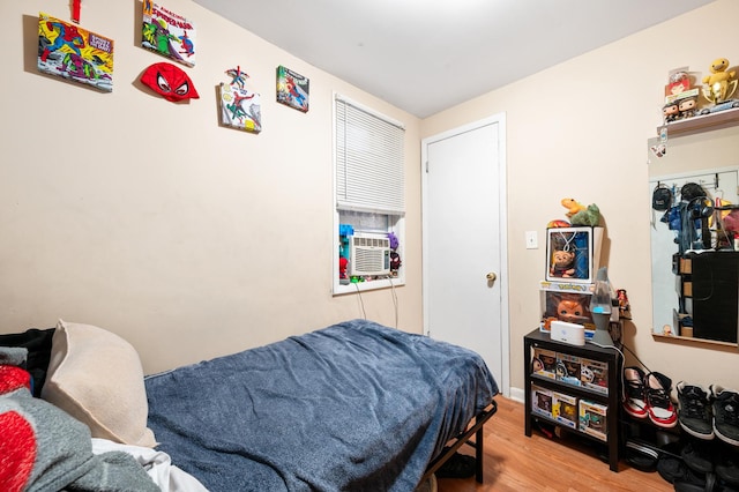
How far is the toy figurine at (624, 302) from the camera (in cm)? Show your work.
Opposite edges: (621, 288), (625, 319)
Actual size ≈ 20.4 cm
Size in the image = √((625 - 621)² + (319 - 288)²) = 31 px
Focal length ≈ 290 px
Distance = focal length × actual size / size in the image = 290 × 20.4 / 31 = 190.8 cm
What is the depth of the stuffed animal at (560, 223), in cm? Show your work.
Opposite edges: (546, 226), (570, 224)
Actual size ≈ 17.3 cm
Size in the image = √((570 - 546)² + (226 - 224)²) = 24 px
Distance = focal length × actual size / size in the image = 290 × 17.3 / 24 = 209.0 cm
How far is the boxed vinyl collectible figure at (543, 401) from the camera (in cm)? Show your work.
Opposite edges: (532, 384), (550, 417)
Actual size ≈ 25.3 cm
Size in the image = √((550 - 532)² + (417 - 384)²) = 38 px
Distance = focal length × actual size / size in the image = 290 × 25.3 / 38 = 193.1 cm
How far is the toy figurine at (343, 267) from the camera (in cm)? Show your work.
Opposite edges: (343, 256), (343, 279)
Actual size ≈ 18.7 cm
Size in the image = 279 - 256 = 23 px
Distance = focal length × actual size / size in the image = 290 × 18.7 / 23 = 235.8 cm
